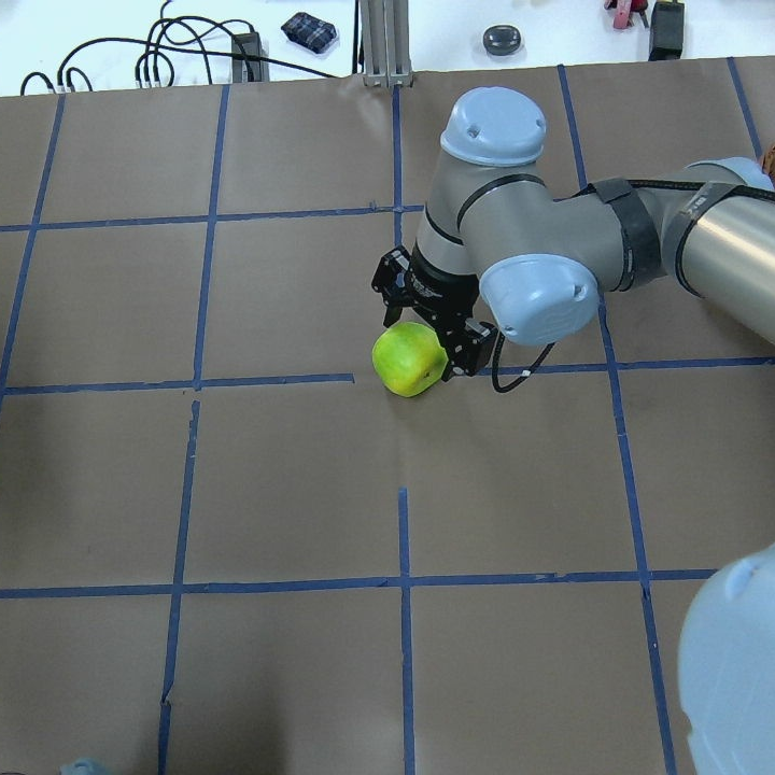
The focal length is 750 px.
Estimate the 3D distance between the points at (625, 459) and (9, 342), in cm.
75.4
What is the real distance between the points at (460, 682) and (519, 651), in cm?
6.7
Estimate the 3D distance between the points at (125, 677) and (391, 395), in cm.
40.7
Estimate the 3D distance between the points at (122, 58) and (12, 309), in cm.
52.4
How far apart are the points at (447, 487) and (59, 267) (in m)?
0.580
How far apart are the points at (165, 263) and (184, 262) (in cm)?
2.7
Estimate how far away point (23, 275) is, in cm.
97.5
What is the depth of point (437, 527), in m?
0.806
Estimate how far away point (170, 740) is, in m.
0.736
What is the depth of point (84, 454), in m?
0.865
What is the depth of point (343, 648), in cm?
76.1
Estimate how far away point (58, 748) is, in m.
0.738
